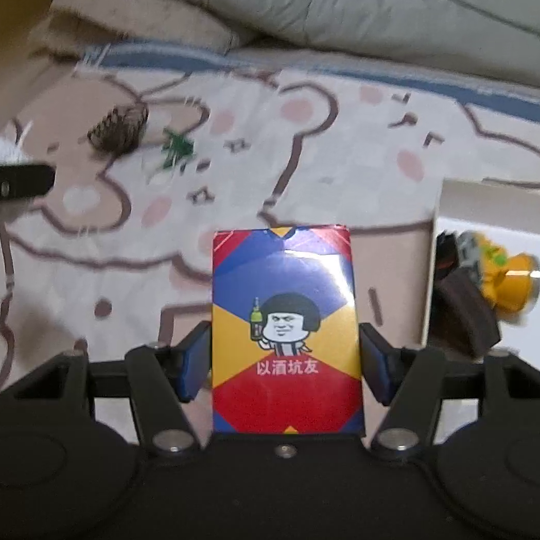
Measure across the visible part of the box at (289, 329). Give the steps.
Actual size ≈ 5.0 cm
Endpoints: (212, 332), (358, 328)
Apparent size = sqrt((358 - 212)^2 + (332 - 328)^2) = 146 px
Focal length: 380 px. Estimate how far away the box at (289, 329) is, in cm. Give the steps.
Distance = focal length * actual size / apparent size = 380 * 5.0 / 146 = 13.0 cm
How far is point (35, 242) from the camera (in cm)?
37.6
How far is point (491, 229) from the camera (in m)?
0.352
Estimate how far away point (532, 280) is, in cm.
25.7
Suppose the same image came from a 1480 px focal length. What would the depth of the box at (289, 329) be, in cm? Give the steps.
Distance = focal length * actual size / apparent size = 1480 * 5.0 / 146 = 50.7 cm
